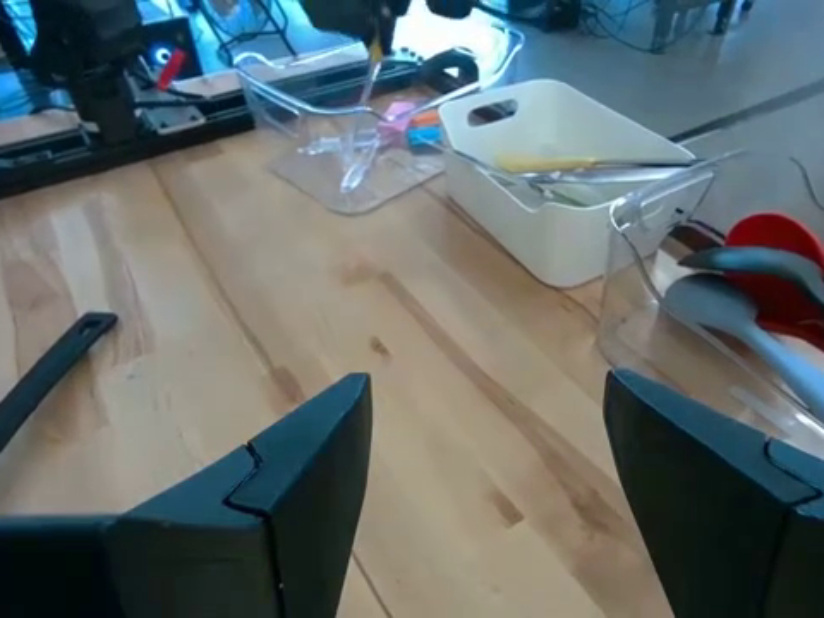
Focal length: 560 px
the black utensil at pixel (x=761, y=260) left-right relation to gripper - Right.
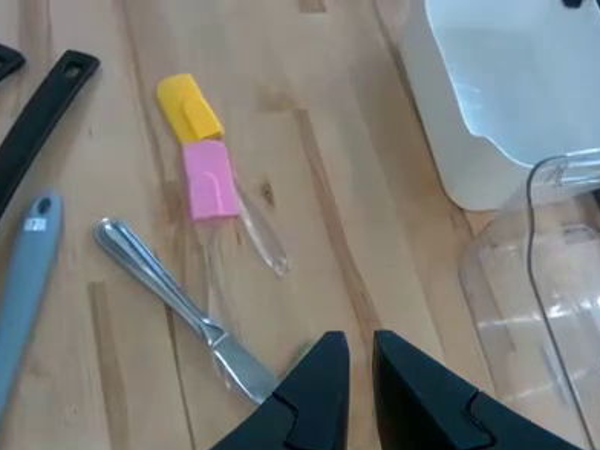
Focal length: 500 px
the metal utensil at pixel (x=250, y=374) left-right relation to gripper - Left.
